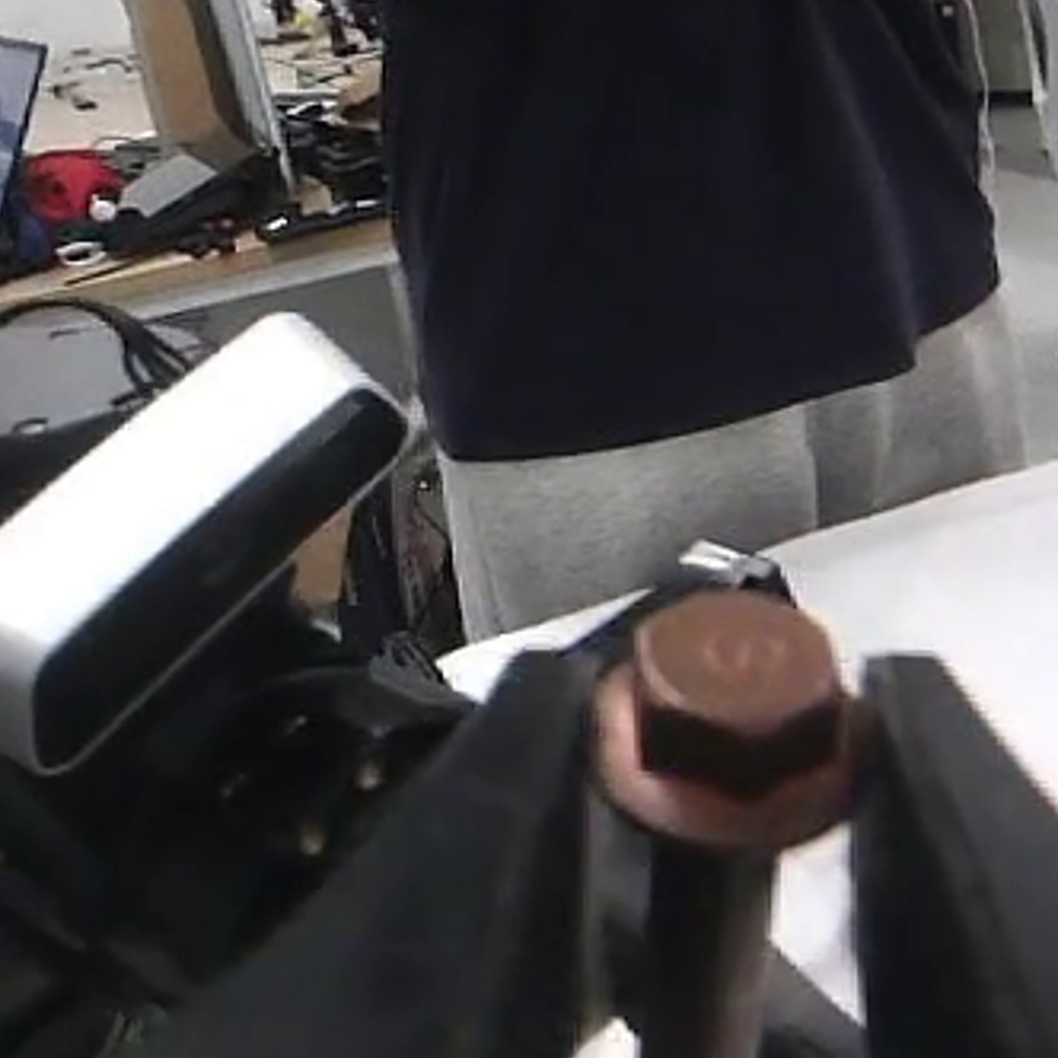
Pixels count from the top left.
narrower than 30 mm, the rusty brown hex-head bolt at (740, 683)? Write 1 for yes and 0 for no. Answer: 1
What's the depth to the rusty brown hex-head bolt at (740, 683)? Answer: I'd estimate 0.101 m.
